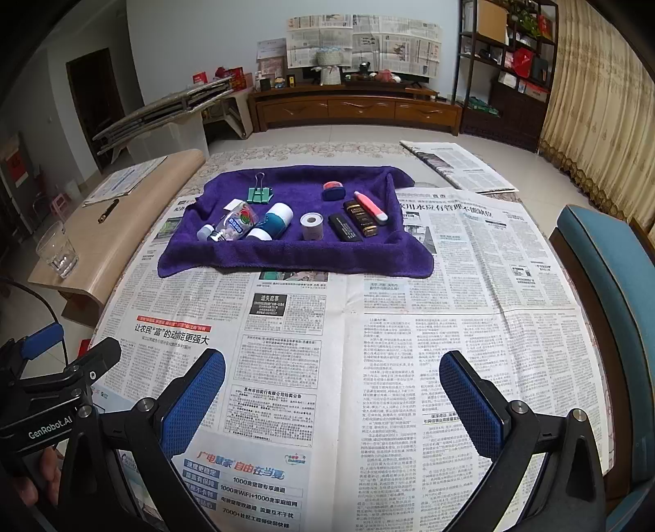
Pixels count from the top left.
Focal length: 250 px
How far from the camera would you say the tape roll near 312,225 is? Reply in plain English.
=> Roughly 32.1 centimeters from the viewpoint.
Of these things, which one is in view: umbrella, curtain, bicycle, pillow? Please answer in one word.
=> Curtain
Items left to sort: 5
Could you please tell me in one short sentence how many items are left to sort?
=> There are 5 items left to sort.
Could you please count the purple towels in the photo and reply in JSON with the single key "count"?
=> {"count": 1}
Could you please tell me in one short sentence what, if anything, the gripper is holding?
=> The gripper isn't holding anything.
Under 88 centimeters from the camera, the spot at 525,234? Return a boolean.
=> True
